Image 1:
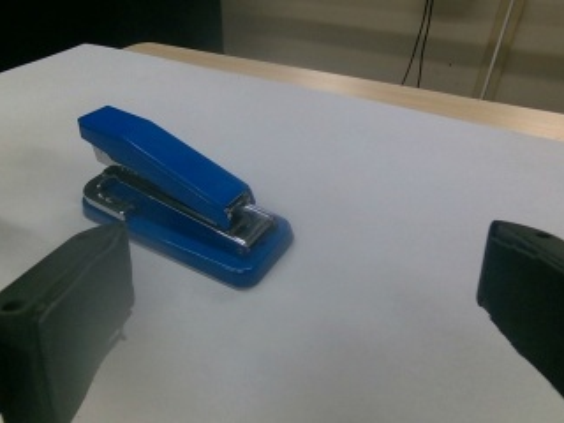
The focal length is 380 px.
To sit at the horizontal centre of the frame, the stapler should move right.
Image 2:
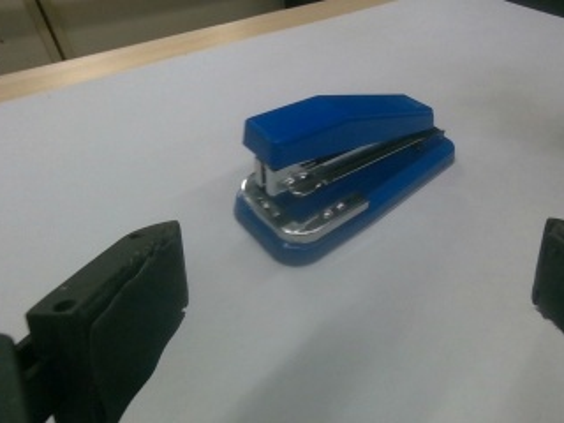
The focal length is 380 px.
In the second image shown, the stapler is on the right.
